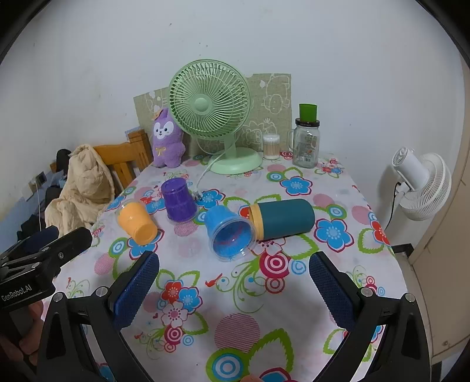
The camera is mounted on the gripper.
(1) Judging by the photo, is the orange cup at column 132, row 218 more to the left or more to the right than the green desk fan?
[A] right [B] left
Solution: [B] left
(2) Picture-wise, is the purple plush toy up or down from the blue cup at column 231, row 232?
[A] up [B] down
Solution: [A] up
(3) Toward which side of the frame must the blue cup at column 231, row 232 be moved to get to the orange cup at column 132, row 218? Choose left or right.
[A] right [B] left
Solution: [B] left
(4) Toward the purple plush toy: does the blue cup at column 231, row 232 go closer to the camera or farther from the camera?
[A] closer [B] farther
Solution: [B] farther
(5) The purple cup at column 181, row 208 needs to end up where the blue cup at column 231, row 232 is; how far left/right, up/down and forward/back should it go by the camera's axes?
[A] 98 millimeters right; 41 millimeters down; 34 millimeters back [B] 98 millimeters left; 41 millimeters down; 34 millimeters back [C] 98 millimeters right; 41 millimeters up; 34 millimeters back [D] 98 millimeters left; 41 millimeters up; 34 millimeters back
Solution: [A] 98 millimeters right; 41 millimeters down; 34 millimeters back
